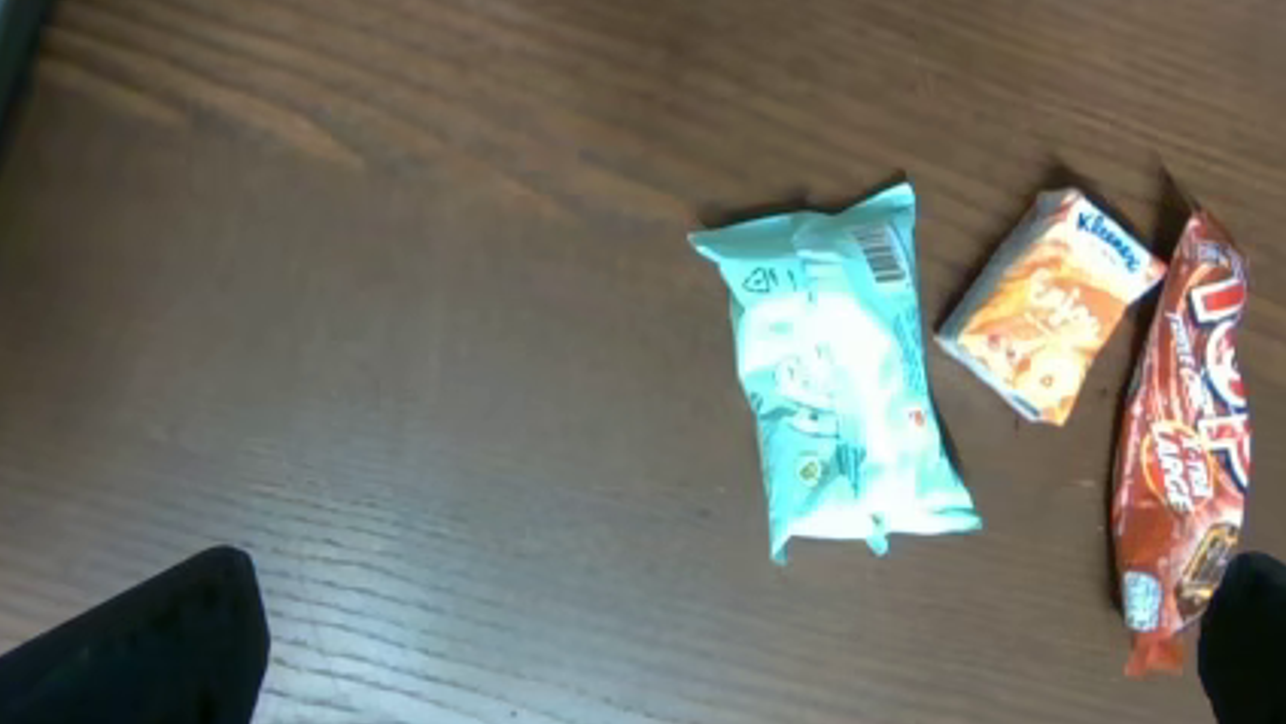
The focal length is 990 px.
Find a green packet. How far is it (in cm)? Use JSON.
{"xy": [819, 269], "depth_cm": 34.0}
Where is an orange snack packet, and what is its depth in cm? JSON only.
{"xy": [1068, 272], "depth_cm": 35.1}
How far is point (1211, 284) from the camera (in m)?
0.368
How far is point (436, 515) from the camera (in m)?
0.343
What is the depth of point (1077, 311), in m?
0.350
